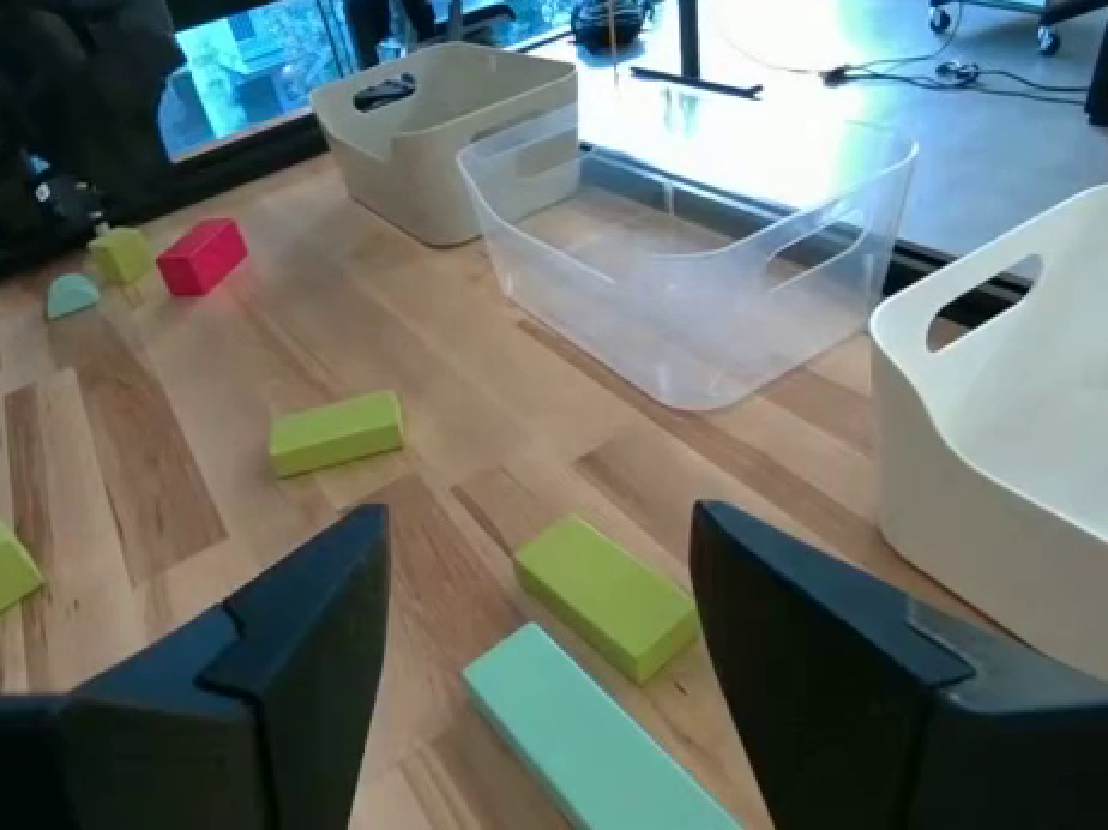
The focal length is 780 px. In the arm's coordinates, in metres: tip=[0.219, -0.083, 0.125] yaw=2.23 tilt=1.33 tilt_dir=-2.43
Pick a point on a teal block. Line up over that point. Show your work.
Teal block: at (622, 790)
Spot straight below the gripper: below the picture
Gap right in the picture ≈ 0.002 m
Gap up in the picture ≈ 0.031 m
Picture right, in the arm's axes = (cos(yaw), sin(yaw)) = (cos(2.23), sin(2.23)) = (-0.612, 0.790)
Picture up, in the arm's axes = (-sin(yaw), cos(yaw)) = (-0.790, -0.612)
Move = gap right * picture right + gap up * picture up = 0.002 * (-0.612, 0.790) + 0.031 * (-0.790, -0.612) = (-0.026, -0.017) m
New position = tip + move = (0.219, -0.083) + (-0.026, -0.017) = (0.193, -0.100) m
Length of the move = sqrt((-0.026)^2 + (-0.017)^2) = 0.031 m
Lined up before moving (within 0.02 m)? 0.031 >= 0.02, so no
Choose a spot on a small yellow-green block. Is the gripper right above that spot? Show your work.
Small yellow-green block: at (341, 432)
Spot straight below the gripper: below the picture
Gap right in the picture ≈ -0.099 m
Gap up in the picture ≈ 0.206 m
Picture right, in the arm's axes = (cos(yaw), sin(yaw)) = (cos(2.23), sin(2.23)) = (-0.612, 0.790)
Picture up, in the arm's axes = (-sin(yaw), cos(yaw)) = (-0.790, -0.612)
Move = gap right * picture right + gap up * picture up = -0.099 * (-0.612, 0.790) + 0.206 * (-0.790, -0.612) = (-0.102, -0.204) m
New position = tip + move = (0.219, -0.083) + (-0.102, -0.204) = (0.117, -0.287) m
Length of the move = sqrt((-0.102)^2 + (-0.204)^2) = 0.228 m
Lined up (within 0.02 m)? 0.228 >= 0.02, so no
